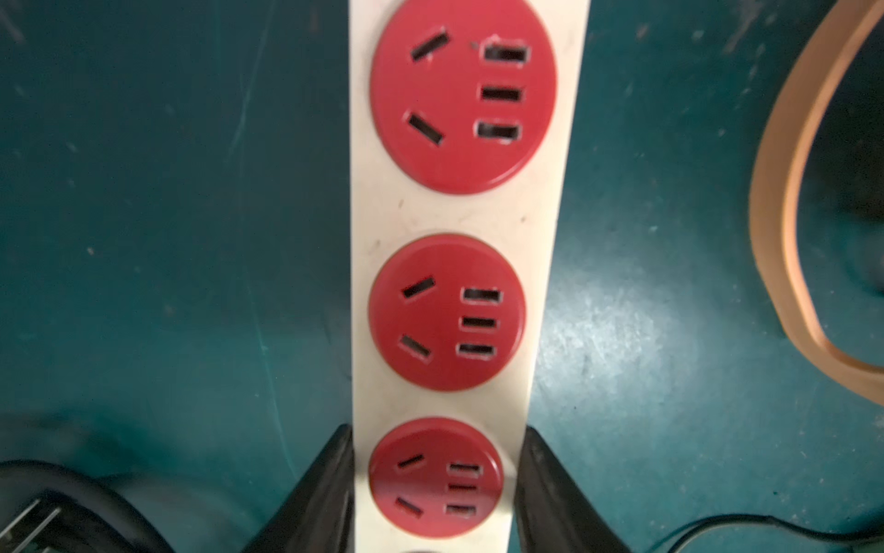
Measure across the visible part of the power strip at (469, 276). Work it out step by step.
Real size ≈ 4.5 cm
Edge pixels: (351, 276), (548, 276)
Size in the image = 548 - 351 = 197 px
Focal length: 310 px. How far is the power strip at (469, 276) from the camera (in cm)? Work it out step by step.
Distance from the camera = focal length × real size / size in the image = 310 × 4.5 / 197 = 7.1 cm
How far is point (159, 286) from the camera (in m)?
0.111
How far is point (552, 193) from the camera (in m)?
0.067
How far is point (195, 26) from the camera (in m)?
0.087
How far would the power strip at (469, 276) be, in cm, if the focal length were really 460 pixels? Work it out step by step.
Distance from the camera = focal length × real size / size in the image = 460 × 4.5 / 197 = 10.5 cm
